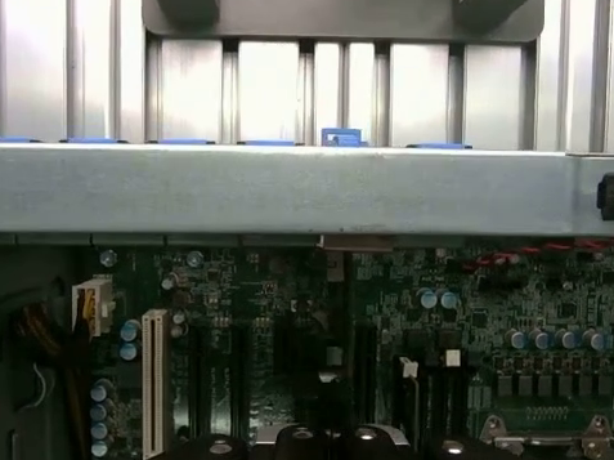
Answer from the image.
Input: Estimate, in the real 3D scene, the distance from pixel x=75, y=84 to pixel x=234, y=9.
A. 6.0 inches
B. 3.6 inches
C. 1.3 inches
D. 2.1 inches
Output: B
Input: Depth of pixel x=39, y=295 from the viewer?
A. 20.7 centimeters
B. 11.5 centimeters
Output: A
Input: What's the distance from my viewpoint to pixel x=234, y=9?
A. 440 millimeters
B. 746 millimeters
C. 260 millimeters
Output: C
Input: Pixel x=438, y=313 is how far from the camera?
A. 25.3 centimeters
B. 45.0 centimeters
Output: A
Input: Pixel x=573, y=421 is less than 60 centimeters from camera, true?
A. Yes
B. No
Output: A
